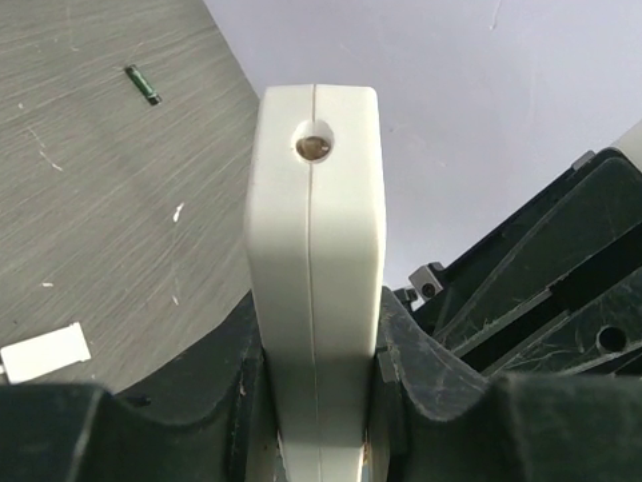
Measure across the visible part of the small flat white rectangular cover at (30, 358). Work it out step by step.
Physical size ≈ 5.9 cm
Opposite edges: (0, 369), (85, 340)
Size in pixels = √((85 − 0)² + (369 − 340)²) = 90 px
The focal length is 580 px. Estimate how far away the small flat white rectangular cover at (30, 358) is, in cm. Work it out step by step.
Distance = focal length × physical size / size in pixels = 580 × 5.9 / 90 = 38.0 cm
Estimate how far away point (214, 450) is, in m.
0.066
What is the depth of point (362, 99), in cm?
9.2
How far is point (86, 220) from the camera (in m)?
0.441
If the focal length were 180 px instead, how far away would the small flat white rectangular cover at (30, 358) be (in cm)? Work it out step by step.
Distance = focal length × physical size / size in pixels = 180 × 5.9 / 90 = 11.8 cm
